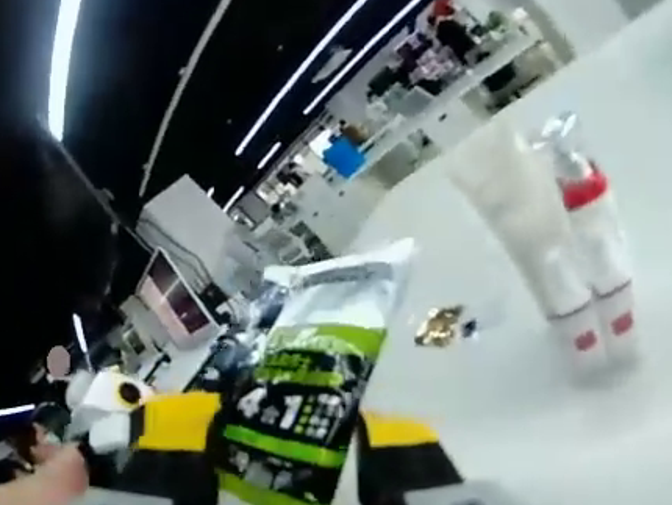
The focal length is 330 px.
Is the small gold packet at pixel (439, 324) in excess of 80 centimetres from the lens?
nope
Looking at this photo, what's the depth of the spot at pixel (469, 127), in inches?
Roughly 83.8 inches.
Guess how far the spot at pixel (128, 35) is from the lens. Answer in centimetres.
That's 175.8 centimetres.
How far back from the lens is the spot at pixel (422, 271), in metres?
The camera is 0.556 metres from the spot at pixel (422, 271).
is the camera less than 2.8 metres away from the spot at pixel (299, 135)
nope
